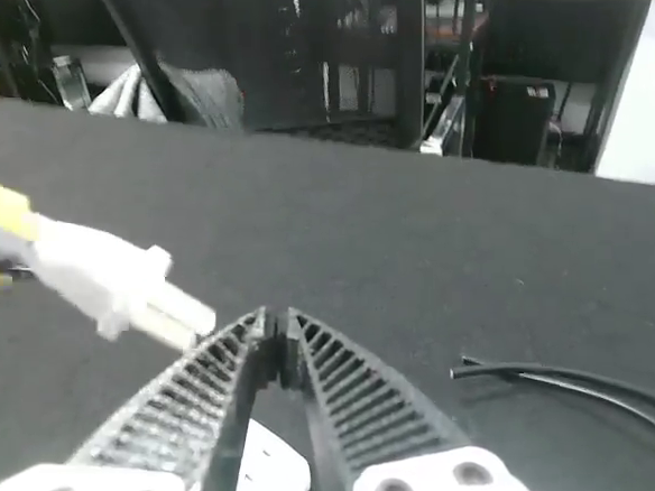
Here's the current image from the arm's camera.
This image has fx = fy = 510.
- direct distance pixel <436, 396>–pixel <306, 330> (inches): 6.1
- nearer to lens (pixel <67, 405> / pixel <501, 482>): pixel <501, 482>
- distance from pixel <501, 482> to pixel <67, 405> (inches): 9.6
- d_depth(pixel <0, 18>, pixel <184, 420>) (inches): 39.0
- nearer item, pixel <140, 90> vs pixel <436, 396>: pixel <436, 396>
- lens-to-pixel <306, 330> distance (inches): 4.6
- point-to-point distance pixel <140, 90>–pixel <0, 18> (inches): 31.5
